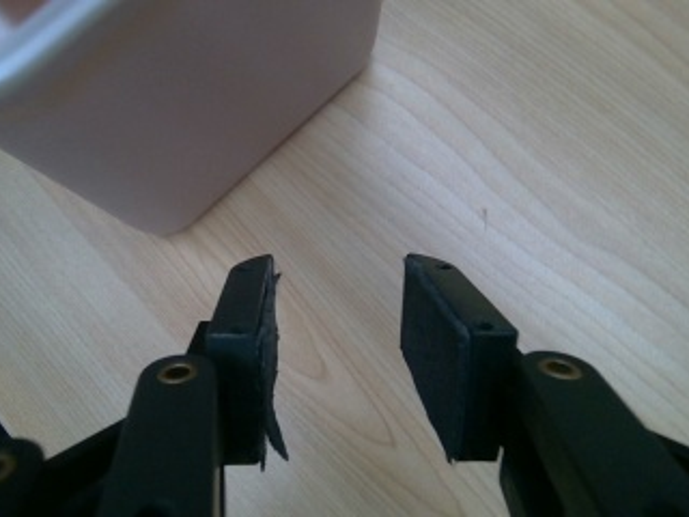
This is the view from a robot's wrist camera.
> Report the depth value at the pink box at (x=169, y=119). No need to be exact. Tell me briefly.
Maybe 0.14 m.
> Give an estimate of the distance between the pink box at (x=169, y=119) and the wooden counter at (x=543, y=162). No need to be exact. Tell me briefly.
Somewhere around 0.17 m.
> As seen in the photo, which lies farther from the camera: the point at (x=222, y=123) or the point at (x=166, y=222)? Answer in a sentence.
The point at (x=166, y=222) is further.
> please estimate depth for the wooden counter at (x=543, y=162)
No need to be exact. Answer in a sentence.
The depth is 0.22 m.
